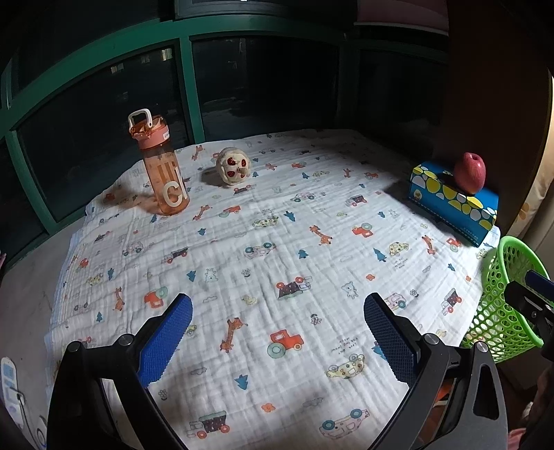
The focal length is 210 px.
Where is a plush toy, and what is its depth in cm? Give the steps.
Location: (233, 163)
Edge pixels: (219, 174), (246, 155)
Span in the image = sqrt((246 - 219)^2 + (174 - 155)^2) = 33 px
Physical span ≈ 7.8 cm
Distance = focal length * physical span / span in the image = 210 * 7.8 / 33 = 49.6 cm
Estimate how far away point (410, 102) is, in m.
0.535
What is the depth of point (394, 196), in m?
0.451
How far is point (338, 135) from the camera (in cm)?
73.2
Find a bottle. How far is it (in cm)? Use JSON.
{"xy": [151, 132], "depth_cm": 30.4}
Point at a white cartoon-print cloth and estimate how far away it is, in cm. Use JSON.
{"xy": [277, 258], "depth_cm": 33.8}
